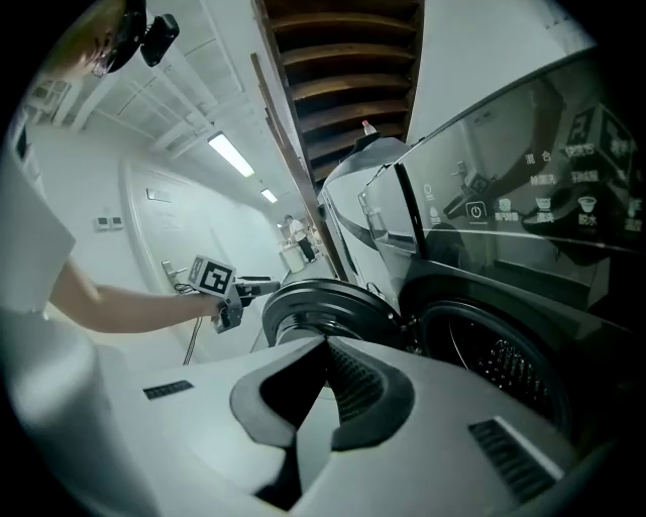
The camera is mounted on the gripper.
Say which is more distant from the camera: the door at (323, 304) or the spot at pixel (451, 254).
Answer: door at (323, 304)
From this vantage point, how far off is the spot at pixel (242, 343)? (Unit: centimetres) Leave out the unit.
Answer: 159.6
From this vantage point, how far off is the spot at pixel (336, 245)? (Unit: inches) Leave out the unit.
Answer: 46.3
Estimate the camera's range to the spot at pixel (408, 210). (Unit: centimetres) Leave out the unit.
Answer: 17.9
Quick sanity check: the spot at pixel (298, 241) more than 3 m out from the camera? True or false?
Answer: True.
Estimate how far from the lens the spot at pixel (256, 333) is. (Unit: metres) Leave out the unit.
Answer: 1.952
